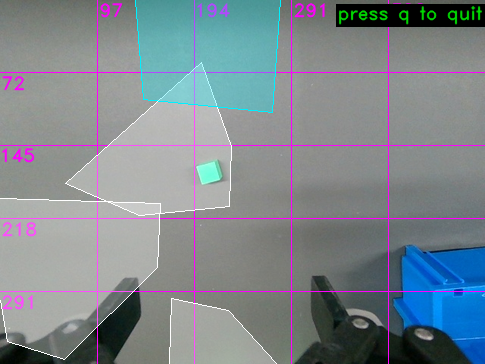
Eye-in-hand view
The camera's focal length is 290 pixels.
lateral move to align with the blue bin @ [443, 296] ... 12.4 inches to the right
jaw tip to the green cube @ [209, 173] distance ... 15.0 inches
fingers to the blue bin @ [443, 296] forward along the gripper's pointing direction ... 10.7 inches
